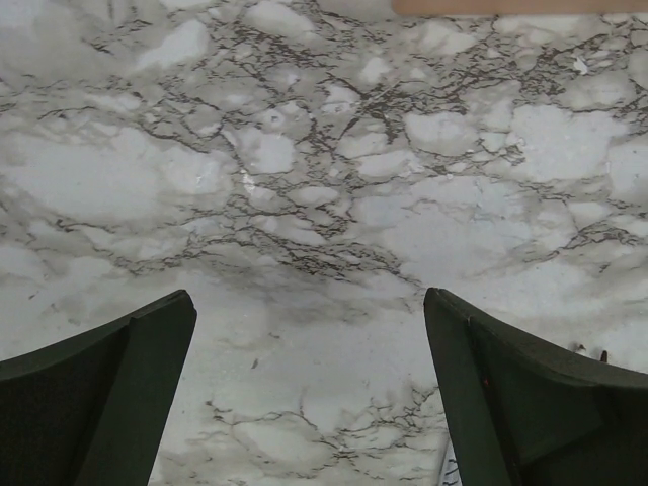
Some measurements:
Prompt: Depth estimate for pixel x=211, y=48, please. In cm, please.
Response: 20.3 cm

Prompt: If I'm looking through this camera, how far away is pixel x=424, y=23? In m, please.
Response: 0.206 m

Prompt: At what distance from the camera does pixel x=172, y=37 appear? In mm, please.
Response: 202 mm

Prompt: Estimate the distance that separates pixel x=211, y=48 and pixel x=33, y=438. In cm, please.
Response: 19.2 cm

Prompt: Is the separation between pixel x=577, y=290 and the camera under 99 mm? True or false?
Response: false

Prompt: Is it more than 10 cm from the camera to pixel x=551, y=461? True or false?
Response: false

